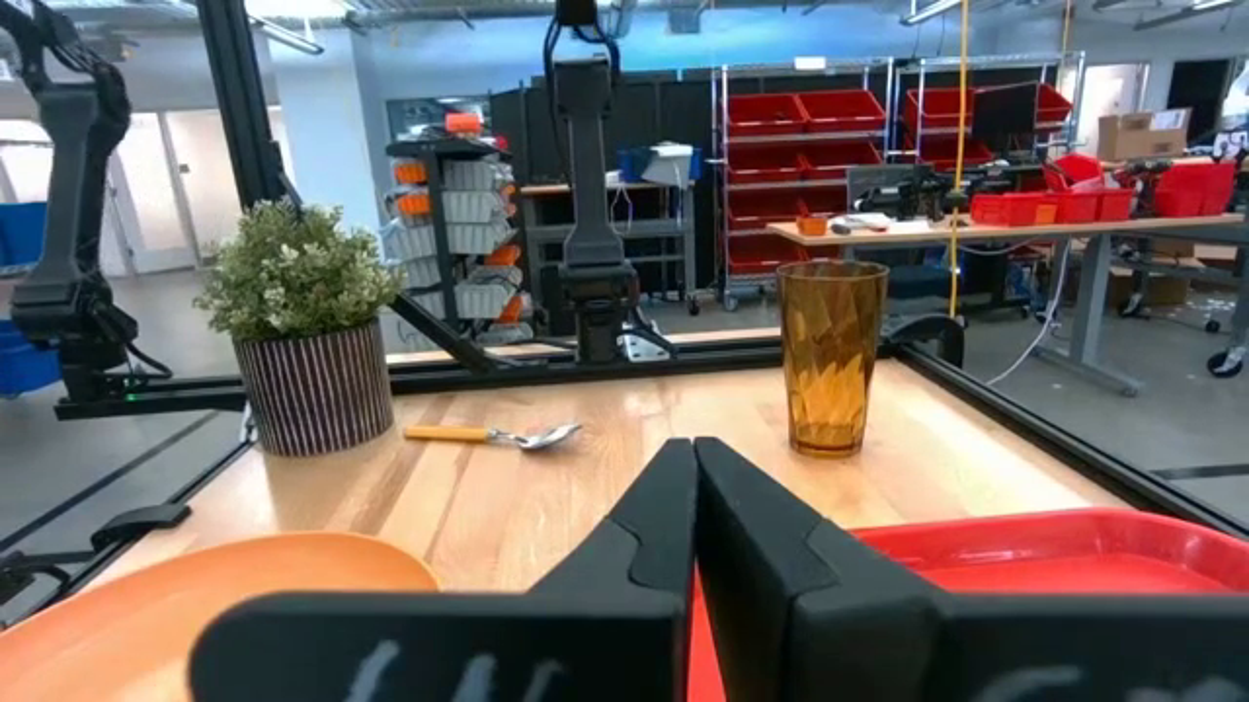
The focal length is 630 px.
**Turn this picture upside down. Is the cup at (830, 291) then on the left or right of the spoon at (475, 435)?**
left

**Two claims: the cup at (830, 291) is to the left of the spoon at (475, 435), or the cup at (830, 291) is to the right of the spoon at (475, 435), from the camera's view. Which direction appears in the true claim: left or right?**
right

